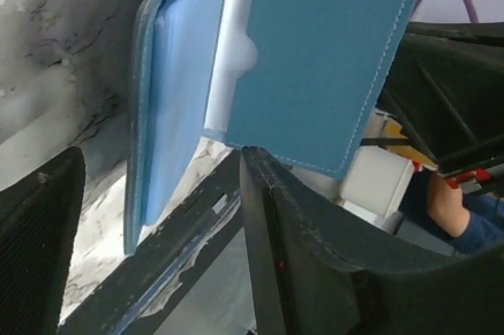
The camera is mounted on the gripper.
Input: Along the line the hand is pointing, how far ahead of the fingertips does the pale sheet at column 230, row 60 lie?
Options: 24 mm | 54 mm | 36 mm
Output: 54 mm
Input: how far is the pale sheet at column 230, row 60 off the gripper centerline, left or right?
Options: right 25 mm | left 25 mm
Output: right 25 mm
